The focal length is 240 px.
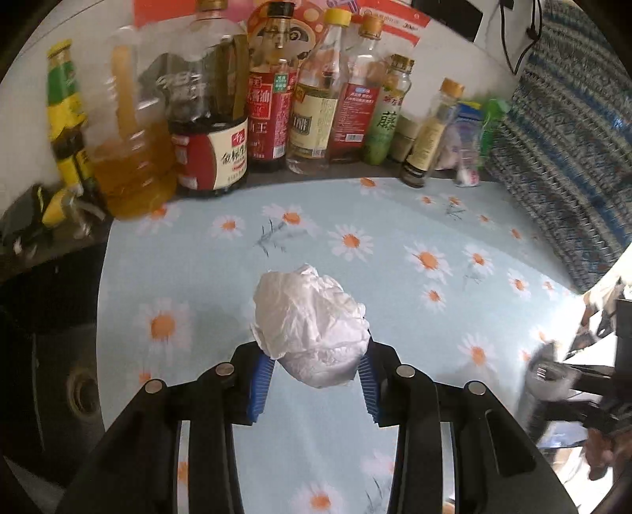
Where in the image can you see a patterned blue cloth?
(569,150)

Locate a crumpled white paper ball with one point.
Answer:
[310,324]

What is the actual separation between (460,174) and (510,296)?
272mm

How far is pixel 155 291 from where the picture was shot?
200 millimetres

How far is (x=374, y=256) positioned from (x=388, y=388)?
0.700ft

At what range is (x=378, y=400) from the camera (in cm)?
6.6

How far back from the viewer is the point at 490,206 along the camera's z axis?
417 mm

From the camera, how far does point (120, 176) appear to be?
0.20 m

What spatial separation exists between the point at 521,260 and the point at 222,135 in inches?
20.16

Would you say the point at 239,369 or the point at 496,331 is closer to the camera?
the point at 239,369

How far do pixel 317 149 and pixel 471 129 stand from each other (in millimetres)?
369

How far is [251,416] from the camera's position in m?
0.06

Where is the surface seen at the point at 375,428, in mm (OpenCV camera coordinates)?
(48, 136, 165)

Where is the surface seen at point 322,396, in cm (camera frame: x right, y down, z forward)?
(0.4, 10.7, 17.6)

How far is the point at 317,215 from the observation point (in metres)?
0.29

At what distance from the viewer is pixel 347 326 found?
86 mm

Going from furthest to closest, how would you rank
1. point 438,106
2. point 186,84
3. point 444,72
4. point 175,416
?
point 444,72
point 438,106
point 186,84
point 175,416

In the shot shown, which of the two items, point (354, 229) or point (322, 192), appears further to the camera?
point (322, 192)

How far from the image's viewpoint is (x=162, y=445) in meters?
0.04

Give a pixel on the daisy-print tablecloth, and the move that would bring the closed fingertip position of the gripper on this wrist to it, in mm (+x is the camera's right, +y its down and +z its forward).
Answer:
(395,221), offset (106, -93, 186)
